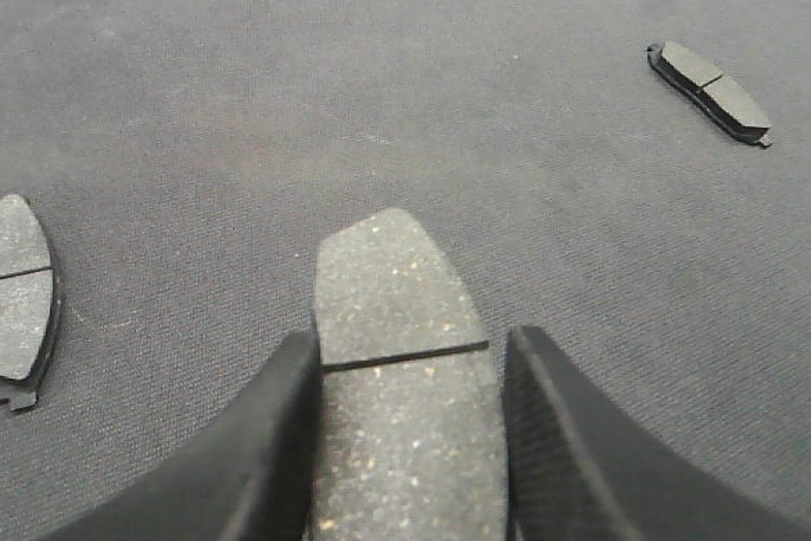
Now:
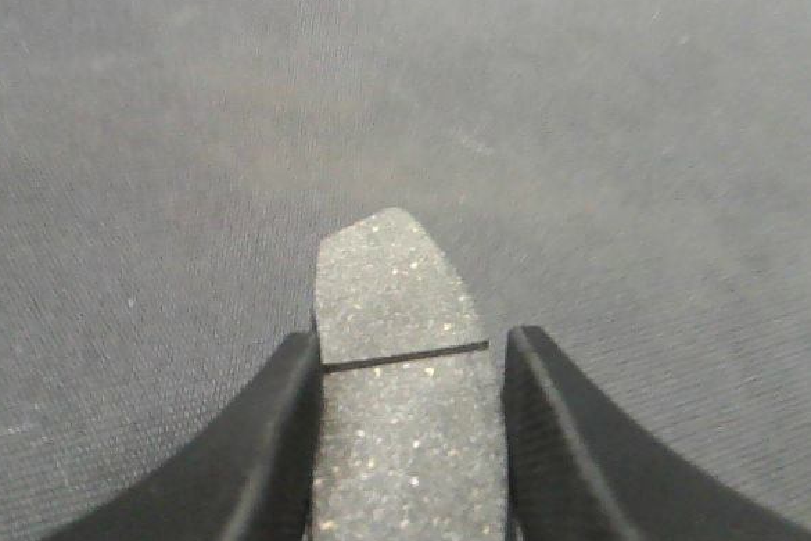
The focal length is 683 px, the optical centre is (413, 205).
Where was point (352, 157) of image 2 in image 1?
[300, 157]
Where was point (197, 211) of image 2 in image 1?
[208, 199]
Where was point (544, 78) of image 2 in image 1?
[421, 93]
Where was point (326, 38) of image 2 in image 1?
[273, 88]
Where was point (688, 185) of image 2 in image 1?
[523, 146]
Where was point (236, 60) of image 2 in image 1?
[217, 109]
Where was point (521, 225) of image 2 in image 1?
[414, 183]
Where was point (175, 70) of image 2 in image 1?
[179, 120]
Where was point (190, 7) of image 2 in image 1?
[182, 81]
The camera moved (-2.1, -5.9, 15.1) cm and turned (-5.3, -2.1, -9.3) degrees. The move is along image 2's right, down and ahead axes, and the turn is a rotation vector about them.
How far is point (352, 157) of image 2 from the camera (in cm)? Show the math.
Same point in image 1: (300, 157)
Lens distortion: small
Without the rotation = (300, 157) rotated by (5.3, 2.1, 9.3) degrees = (339, 78)
Disparity in y = 78 − 157 = -79 px
Pixels from centre = 78 − 205 = -127 px
Depth = (focal length × move down − pixels from centre × move ahead) / disparity = (683 × (-5.9) − (-127) × 15.1) / (-79) = (-4029.7 − (-1917.7)) / (-79) = -2112 / (-79) = 26.7 cm
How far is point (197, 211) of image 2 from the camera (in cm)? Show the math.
Same point in image 1: (208, 199)
Lens distortion: small
Without the rotation = (208, 199) rotated by (5.3, 2.1, 9.3) degrees = (242, 105)
Disparity in y = 105 − 211 = -106 px
Pixels from centre = 105 − 205 = -100 px
Depth = (focal length × move down − pixels from centre × move ahead) / disparity = (683 × (-5.9) − (-100) × 15.1) / (-106) = (-4029.7 − (-1510)) / (-106) = -2519.7 / (-106) = 23.8 cm
